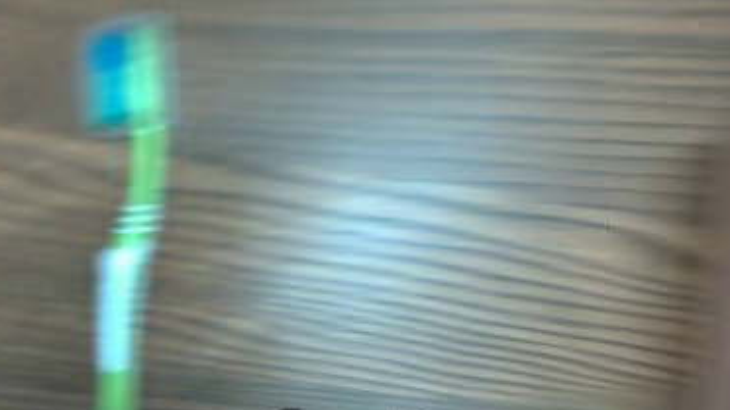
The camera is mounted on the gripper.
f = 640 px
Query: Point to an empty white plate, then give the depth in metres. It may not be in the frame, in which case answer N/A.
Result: N/A
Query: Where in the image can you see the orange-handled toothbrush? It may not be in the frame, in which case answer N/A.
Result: N/A
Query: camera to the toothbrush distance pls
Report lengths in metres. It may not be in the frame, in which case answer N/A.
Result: 0.199
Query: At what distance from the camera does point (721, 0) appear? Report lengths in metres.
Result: 0.252
